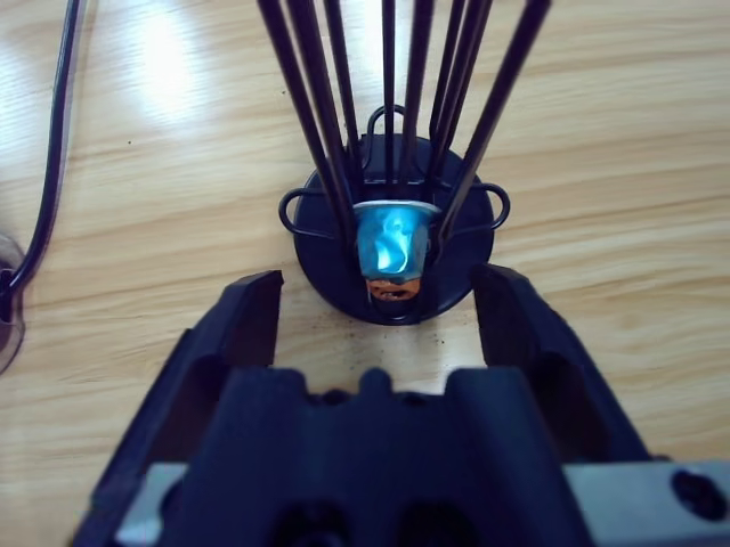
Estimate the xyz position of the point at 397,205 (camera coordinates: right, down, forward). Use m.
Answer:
(0.008, -0.029, 0.118)

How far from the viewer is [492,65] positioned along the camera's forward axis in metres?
0.215

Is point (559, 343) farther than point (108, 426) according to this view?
No

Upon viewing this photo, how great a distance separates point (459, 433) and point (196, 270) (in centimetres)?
18.5

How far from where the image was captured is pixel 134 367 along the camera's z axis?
182 mm

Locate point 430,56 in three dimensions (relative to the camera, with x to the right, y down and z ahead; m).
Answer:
(0.036, -0.150, 0.217)

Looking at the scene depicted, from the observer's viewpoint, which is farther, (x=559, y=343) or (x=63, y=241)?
(x=63, y=241)

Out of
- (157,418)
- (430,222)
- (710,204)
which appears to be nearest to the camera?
(157,418)

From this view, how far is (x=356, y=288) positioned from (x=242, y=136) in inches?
4.83

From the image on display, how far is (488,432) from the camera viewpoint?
0.049m

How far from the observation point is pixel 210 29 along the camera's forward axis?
226 millimetres

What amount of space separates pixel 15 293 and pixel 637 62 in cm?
40.5

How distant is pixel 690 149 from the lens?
0.199 meters

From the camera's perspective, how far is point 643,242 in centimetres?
18.9

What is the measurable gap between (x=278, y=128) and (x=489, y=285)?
0.170 metres

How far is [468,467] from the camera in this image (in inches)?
1.79

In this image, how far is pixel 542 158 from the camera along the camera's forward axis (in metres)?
0.201

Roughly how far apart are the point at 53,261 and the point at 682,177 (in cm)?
37.5

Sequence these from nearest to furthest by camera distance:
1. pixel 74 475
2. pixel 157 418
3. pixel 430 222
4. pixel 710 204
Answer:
pixel 157 418
pixel 430 222
pixel 74 475
pixel 710 204

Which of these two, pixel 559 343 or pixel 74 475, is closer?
pixel 559 343

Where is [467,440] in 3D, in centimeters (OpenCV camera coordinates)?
(1.3, 2.2, 4.9)

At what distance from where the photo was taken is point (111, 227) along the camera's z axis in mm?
199

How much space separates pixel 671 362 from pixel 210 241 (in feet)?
0.854
